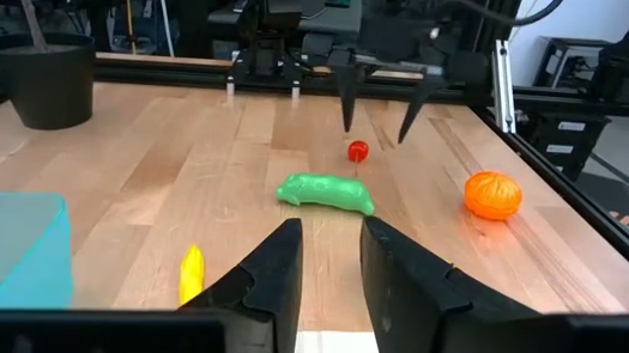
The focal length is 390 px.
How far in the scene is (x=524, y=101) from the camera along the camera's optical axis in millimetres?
700

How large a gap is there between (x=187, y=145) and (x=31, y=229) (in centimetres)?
23.9

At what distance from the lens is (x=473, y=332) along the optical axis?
50 millimetres

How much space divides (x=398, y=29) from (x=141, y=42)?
2451 mm

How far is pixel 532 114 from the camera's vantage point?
2.328 ft

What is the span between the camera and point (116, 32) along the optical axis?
2315 mm

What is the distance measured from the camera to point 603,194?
7.944 ft

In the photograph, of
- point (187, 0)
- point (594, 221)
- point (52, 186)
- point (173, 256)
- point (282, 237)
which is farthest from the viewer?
point (187, 0)

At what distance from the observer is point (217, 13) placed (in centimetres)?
92.1

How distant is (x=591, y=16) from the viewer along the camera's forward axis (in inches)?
136.12

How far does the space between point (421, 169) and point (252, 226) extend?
0.753ft

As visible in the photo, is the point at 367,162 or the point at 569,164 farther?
the point at 569,164

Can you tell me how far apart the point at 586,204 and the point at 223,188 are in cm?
39.3

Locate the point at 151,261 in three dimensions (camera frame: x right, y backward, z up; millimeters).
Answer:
(-128, -299, -67)

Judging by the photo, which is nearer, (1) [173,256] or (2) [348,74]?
(1) [173,256]

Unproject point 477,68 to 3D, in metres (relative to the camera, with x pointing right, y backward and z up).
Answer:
(0.155, -0.375, 0.103)

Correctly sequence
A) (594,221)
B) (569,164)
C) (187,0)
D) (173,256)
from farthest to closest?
(187,0) → (569,164) → (594,221) → (173,256)

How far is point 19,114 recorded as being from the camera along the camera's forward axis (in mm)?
460

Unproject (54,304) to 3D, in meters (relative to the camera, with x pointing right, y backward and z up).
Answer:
(-0.163, -0.234, -0.080)

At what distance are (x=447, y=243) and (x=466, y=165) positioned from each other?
174 mm

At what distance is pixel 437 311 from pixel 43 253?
232mm

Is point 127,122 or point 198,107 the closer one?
point 127,122

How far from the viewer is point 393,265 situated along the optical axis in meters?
0.077
